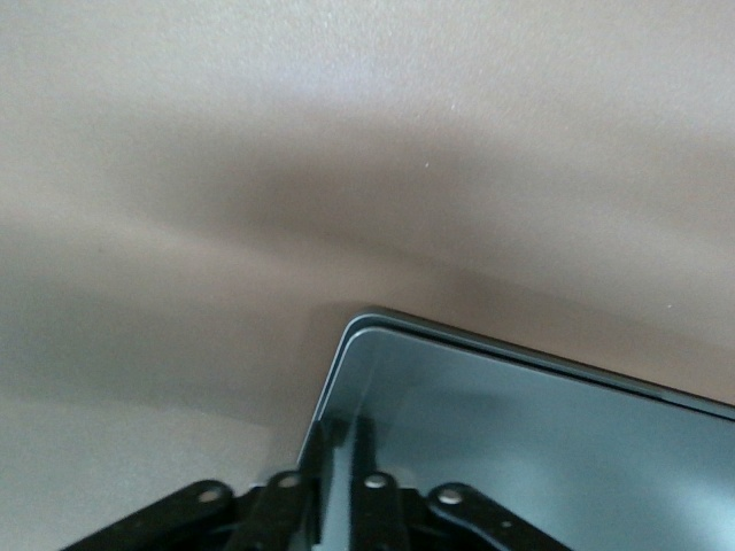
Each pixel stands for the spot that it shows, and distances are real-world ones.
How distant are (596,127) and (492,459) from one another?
128 mm

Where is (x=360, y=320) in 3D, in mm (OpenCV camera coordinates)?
(-4, 14, 152)

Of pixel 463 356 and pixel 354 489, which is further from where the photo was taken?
pixel 463 356

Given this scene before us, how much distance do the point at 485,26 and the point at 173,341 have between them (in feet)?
0.456

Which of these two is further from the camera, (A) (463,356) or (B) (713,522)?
(B) (713,522)

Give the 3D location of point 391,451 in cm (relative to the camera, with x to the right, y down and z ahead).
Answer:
(0.8, 6.7, 17.3)

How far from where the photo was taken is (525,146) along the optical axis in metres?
0.135

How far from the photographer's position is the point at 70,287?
0.144 m

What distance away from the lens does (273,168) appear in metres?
0.133

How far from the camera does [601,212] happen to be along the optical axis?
145 mm

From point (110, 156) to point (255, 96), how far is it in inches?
1.82

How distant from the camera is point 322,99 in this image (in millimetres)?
126

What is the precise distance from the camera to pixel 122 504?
0.602ft

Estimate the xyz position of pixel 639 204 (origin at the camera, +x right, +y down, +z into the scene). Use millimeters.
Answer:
(88, -25, 145)

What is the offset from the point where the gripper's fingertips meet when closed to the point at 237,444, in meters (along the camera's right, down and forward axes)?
(-0.042, 0.002, 0.010)

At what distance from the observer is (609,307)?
16.0cm

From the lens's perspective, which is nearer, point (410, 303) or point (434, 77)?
point (434, 77)

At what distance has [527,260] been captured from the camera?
0.150 metres

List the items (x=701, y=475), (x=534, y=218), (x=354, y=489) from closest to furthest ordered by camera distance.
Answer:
1. (x=354, y=489)
2. (x=534, y=218)
3. (x=701, y=475)

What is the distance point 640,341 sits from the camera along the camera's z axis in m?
0.167

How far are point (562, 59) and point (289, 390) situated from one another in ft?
0.459

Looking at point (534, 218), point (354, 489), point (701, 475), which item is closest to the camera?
point (354, 489)

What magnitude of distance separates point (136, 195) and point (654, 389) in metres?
0.199

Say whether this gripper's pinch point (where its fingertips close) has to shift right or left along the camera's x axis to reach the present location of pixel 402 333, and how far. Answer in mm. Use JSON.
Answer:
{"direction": "right", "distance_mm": 21}

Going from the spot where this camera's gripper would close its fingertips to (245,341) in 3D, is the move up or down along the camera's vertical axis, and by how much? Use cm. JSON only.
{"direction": "up", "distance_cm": 4.1}

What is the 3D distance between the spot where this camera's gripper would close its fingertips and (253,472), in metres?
0.044
